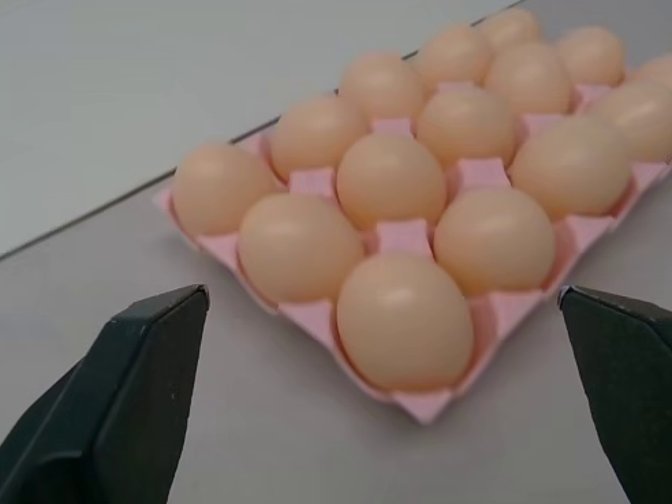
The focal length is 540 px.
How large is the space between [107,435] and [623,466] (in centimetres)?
7.5

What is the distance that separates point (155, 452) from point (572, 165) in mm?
161

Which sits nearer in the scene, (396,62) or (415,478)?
(415,478)

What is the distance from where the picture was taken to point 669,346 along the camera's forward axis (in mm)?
73

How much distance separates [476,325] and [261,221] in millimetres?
72

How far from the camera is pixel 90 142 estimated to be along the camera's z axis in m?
0.283

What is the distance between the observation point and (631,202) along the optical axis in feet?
0.637

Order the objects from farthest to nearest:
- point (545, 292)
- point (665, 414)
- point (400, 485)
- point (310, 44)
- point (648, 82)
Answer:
point (310, 44) > point (648, 82) > point (545, 292) > point (400, 485) > point (665, 414)

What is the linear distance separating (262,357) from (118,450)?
0.117 m

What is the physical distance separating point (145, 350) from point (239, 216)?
0.115m

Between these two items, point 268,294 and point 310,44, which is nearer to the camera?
point 268,294

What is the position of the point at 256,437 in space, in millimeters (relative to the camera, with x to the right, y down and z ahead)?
(-24, 55, 157)

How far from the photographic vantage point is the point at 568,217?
182mm

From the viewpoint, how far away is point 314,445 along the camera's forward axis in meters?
0.155

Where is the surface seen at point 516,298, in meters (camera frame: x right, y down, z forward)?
(0.055, 0.014, 0.163)

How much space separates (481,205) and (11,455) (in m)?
0.140

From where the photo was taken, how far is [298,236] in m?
0.168

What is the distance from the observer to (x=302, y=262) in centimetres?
16.7

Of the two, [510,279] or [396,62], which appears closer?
[510,279]

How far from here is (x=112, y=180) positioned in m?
0.257

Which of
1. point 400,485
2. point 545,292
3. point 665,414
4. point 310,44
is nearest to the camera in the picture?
point 665,414

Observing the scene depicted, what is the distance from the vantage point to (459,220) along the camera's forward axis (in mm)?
168

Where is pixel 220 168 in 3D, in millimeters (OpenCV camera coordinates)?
(-40, -29, 189)
